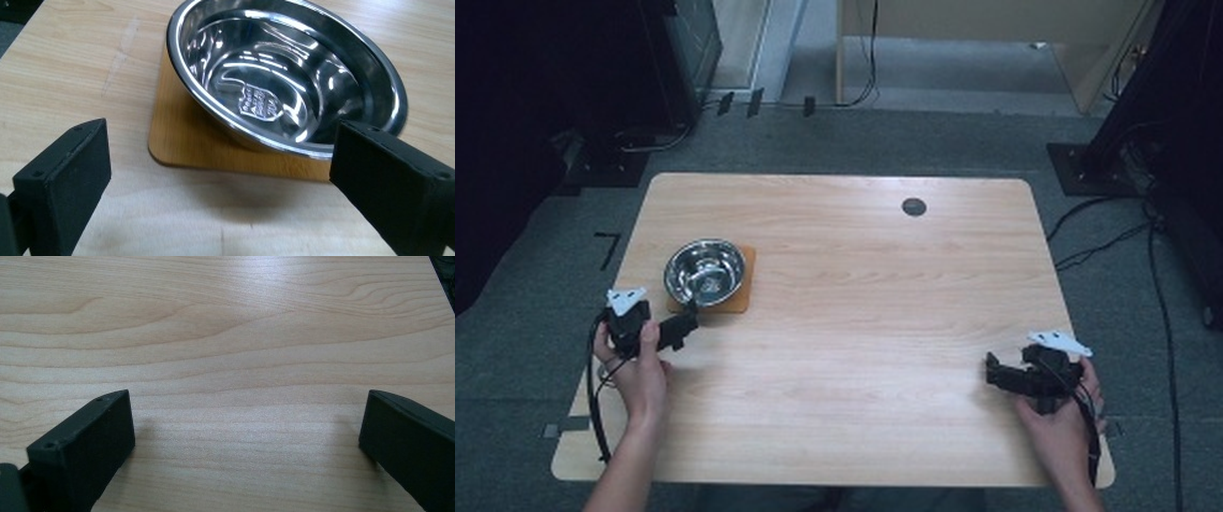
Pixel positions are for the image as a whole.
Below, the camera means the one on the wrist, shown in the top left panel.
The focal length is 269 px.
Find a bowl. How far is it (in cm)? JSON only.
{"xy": [280, 74], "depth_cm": 19.8}
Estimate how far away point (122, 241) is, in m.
0.124
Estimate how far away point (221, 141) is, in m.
0.162
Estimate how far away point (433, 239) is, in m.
0.063
